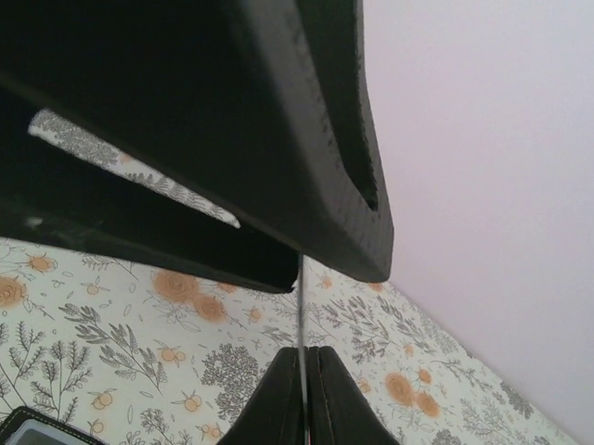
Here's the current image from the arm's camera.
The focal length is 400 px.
Operator: Is point x=236, y=294 less than 0.8 m from the camera?
Robot: yes
Operator: Is point x=238, y=396 less than 0.68 m from the camera?
Robot: yes
Operator: Is point x=463, y=129 less than 0.2 m from the camera?
Robot: no
Operator: Is point x=184, y=277 less than 0.61 m from the camera?
Robot: yes
